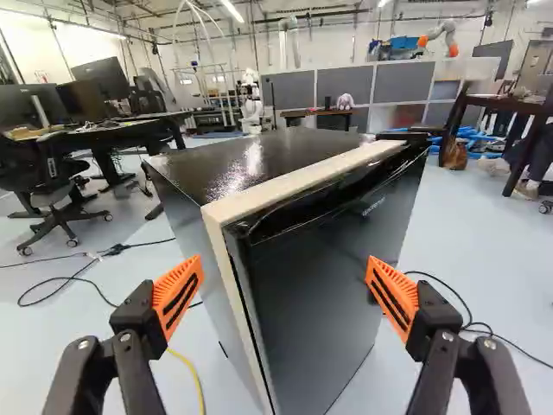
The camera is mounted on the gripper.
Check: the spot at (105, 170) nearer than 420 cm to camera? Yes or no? Yes.
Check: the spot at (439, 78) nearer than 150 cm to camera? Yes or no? No.
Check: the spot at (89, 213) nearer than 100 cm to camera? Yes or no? No.
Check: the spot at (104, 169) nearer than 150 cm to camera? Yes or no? No.
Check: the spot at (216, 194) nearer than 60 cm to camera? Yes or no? Yes.
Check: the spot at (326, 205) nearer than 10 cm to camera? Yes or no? No.
